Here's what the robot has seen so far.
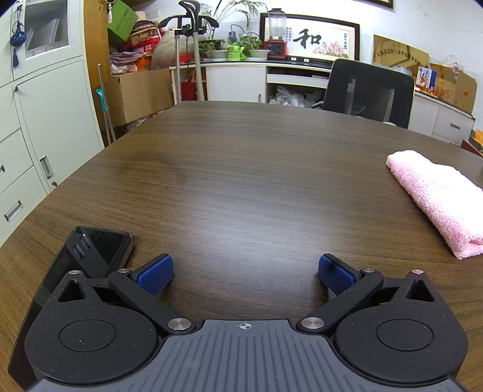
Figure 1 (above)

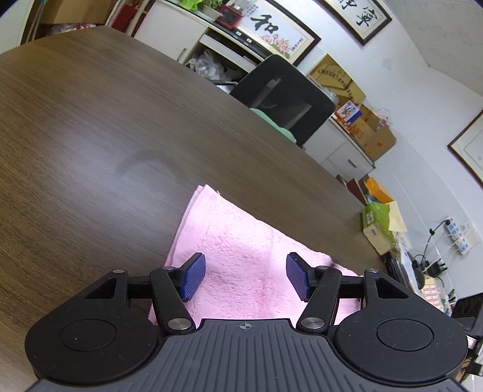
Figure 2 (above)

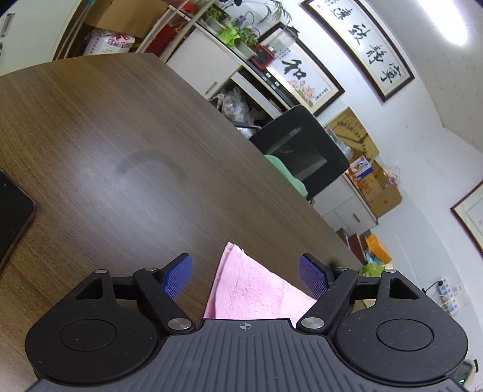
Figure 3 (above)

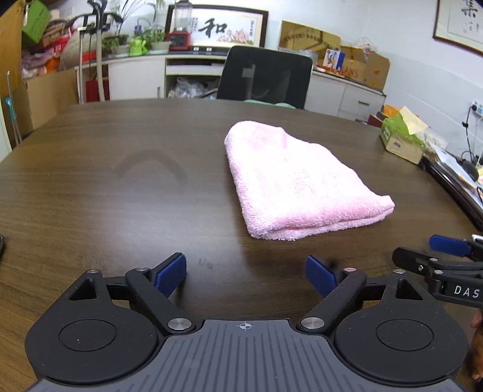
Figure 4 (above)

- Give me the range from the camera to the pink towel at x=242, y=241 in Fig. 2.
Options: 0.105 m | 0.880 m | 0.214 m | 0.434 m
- 0.214 m
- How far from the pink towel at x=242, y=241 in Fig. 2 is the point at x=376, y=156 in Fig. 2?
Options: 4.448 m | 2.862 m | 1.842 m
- 1.842 m
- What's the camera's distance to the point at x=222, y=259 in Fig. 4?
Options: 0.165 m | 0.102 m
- 0.165 m
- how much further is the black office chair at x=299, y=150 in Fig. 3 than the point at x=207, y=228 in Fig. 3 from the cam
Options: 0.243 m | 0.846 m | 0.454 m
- 0.846 m
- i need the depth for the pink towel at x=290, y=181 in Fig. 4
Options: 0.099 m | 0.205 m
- 0.205 m
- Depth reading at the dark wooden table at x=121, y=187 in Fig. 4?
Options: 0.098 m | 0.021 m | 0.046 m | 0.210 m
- 0.210 m
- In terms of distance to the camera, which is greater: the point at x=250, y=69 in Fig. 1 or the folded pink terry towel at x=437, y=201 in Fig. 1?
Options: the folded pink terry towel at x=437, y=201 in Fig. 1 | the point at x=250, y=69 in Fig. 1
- the point at x=250, y=69 in Fig. 1
